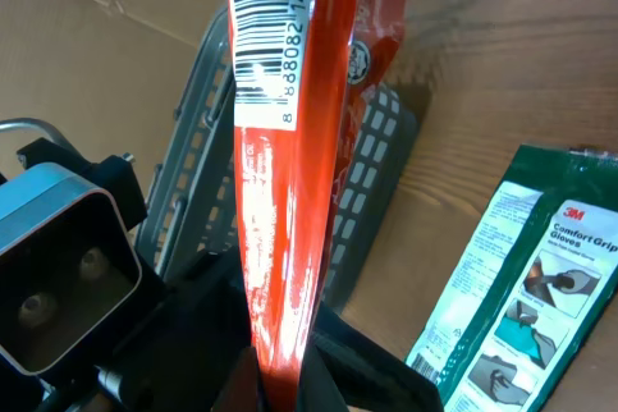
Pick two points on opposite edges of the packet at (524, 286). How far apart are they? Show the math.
Physical size ≈ 12.9 cm
Endpoints: (465, 249), (591, 328)
Size in pixels = √((591 − 465)² + (328 − 249)²) = 149 px
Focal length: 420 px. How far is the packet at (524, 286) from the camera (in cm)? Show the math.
Distance from the camera = focal length × physical size / size in pixels = 420 × 12.9 / 149 = 36.4 cm
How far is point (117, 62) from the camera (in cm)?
71.7
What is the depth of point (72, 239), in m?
0.110
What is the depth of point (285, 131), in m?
0.071
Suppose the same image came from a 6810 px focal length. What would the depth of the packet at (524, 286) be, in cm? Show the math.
Distance from the camera = focal length × physical size / size in pixels = 6810 × 12.9 / 149 = 589.6 cm
